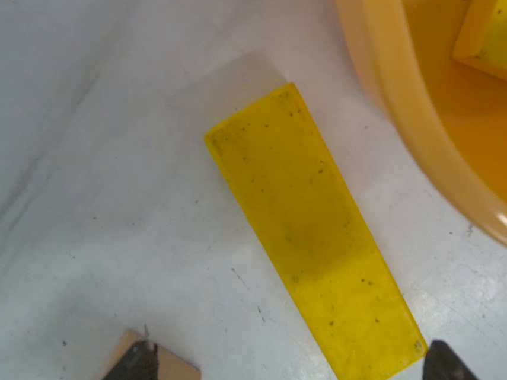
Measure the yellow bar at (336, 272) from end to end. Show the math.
True span ≈ 9.2 cm
Opposite edges: (246, 108), (393, 374)
Apparent span = √((393 - 246)² + (374 - 108)²) = 304 px
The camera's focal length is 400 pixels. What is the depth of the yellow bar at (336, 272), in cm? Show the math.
Depth = focal length × true span / apparent span = 400 × 9.2 / 304 = 12.1 cm
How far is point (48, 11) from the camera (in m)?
0.115
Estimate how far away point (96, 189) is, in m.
0.123
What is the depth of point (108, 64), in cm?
11.8
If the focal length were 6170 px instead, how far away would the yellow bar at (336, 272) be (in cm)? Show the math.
Depth = focal length × true span / apparent span = 6170 × 9.2 / 304 = 186.7 cm
